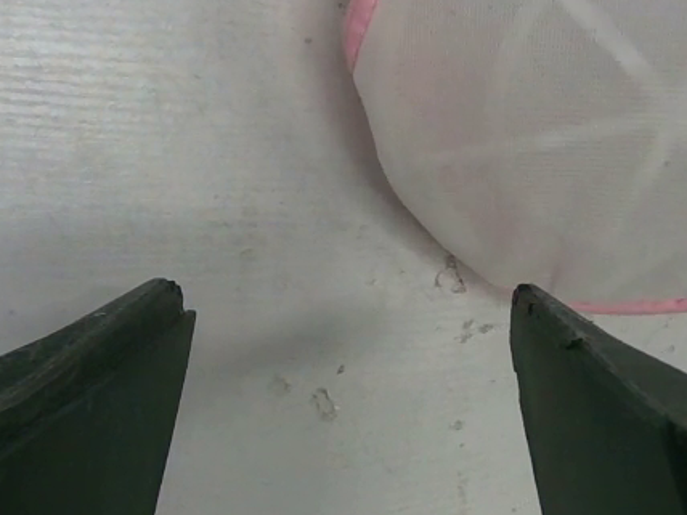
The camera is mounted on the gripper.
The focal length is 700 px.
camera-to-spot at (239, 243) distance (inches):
8
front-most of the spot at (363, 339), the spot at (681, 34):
spot at (681, 34)
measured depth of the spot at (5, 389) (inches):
3
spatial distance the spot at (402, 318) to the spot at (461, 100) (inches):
3
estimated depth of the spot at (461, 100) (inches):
7
